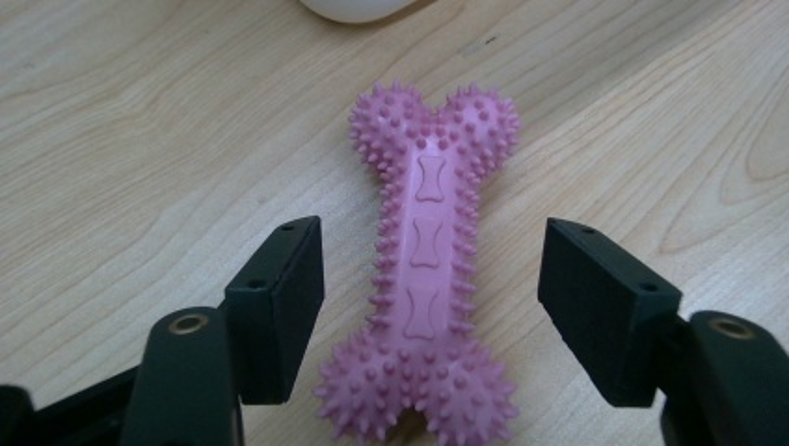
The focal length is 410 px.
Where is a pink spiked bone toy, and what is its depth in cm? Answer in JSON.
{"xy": [412, 361], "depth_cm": 11.0}
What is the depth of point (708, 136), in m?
0.15
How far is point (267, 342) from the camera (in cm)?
7.2
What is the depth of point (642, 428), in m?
0.13
